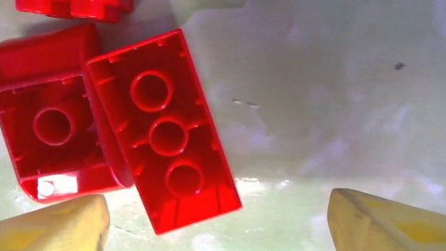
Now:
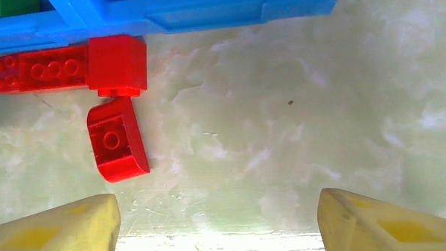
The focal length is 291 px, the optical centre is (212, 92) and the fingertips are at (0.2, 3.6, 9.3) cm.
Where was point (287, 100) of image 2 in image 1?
[393, 62]
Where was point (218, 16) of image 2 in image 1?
out of view
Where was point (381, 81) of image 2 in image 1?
out of view
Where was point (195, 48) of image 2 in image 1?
out of view
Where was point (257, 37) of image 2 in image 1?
out of view
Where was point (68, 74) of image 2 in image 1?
out of view
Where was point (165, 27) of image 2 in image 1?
out of view
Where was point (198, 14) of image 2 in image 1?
out of view
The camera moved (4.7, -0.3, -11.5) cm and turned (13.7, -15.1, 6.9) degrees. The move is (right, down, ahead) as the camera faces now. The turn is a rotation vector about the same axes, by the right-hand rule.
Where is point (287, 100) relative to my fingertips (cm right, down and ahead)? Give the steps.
Match in image 1: (393, 62)
Lens distortion: small
Without the rotation = (393, 62) rotated by (-13.7, 15.1, -6.9) degrees = (520, 101)
Disparity in x = 520 − 287 = 233 px
Pixels from centre = 520 − 212 = 308 px
Depth = (focal length × move right − pixels from centre × move ahead) / disparity = (291 × 4.7 − 308 × (-11.5)) / 233 = (1367.7 − (-3542)) / 233 = 4909.7 / 233 = 21.1 cm
Right of the camera = (x − centre x) × depth / focal length = (287 − 212) × 21.1 / 291 = 5.4 cm
Down from the camera = (y − centre y) × depth / focal length = (100 − 92) × 21.1 / 291 = 0.6 cm
From the fingertips = (right, down, depth) − fingertips = (5.4, 0.6, 21.1) − (0.2, 3.6, 9.3) = (5.2, -3.0, 11.8) cm
Between the fingers? no
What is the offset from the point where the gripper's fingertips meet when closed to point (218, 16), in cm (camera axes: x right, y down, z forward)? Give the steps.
Match in image 1: out of view, so can't triangulate
Depth by eye ≈ 18.8 cm
Right of the camera = (x − centre x) × depth / focal length = (218 − 212) × 18.8 / 291 = 0.4 cm
Down from the camera = (y − centre y) × depth / focal length = (16 − 92) × 18.8 / 291 = -4.9 cm
From the fingertips = (right, down, depth) − fingertips = (0.4, -4.9, 18.8) − (0.2, 3.6, 9.3) = (0.2, -8.5, 9.5) cm
Between the fingers? no
